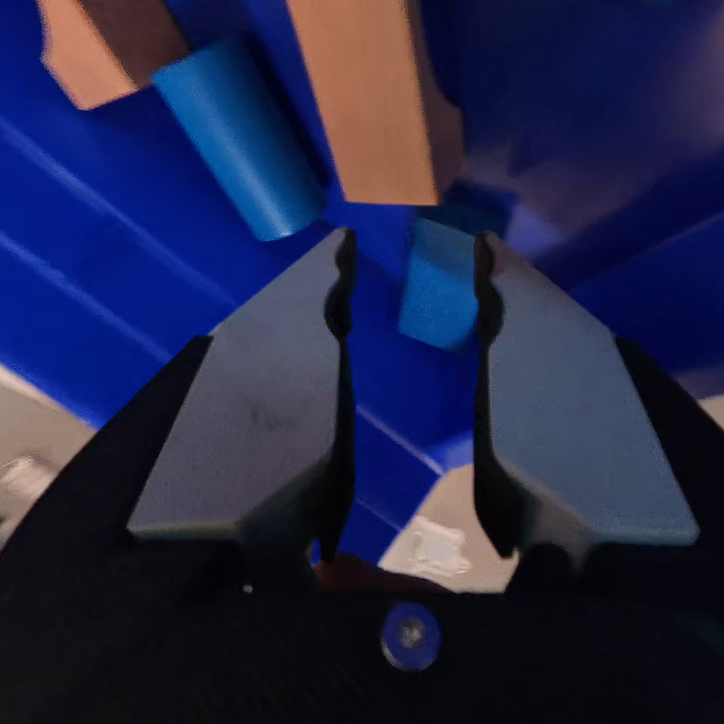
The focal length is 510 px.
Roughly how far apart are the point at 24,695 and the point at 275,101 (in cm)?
15.0

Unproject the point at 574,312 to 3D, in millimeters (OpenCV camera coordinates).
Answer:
(43, -10, 96)

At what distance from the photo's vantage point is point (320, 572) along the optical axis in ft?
0.427

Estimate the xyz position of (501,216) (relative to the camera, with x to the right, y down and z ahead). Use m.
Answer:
(0.048, -0.050, 0.161)

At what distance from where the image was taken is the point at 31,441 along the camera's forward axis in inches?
26.67

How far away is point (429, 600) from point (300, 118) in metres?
0.156

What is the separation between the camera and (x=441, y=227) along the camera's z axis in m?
0.159

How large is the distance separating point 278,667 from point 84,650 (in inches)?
0.84

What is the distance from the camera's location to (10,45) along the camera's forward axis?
0.524 ft

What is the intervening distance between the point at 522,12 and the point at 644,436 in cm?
10.7

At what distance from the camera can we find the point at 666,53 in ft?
0.346

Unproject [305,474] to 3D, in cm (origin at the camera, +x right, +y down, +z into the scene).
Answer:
(-0.7, 1.4, 7.3)

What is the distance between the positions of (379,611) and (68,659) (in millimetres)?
32

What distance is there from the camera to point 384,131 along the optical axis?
0.122m

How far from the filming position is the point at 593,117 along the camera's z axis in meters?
0.124

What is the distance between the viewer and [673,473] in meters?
0.069

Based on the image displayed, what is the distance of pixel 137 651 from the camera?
57mm
